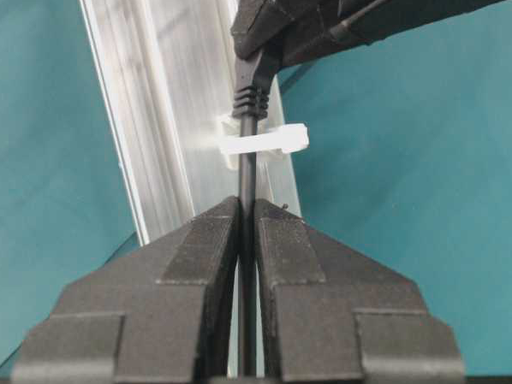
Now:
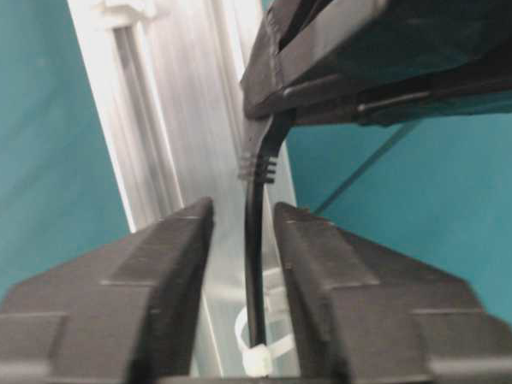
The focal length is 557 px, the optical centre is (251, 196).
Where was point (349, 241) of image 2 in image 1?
on the gripper
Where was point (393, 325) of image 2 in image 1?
on the gripper
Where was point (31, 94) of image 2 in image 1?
out of view
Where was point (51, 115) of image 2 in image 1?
out of view
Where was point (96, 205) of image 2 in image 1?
[65, 56]
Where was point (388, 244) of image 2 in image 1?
[366, 126]
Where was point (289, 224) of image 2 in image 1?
on the gripper
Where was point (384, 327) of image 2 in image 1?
on the gripper
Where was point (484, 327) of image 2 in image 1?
on the gripper
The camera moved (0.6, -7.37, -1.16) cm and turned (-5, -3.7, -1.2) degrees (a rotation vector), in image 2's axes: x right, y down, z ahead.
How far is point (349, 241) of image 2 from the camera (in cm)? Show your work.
Match in image 1: it moves with the camera, so can't triangulate
Estimated depth: about 11.6 cm
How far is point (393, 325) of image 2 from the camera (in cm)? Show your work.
Match in image 1: it moves with the camera, so can't triangulate
Estimated depth: about 8.2 cm
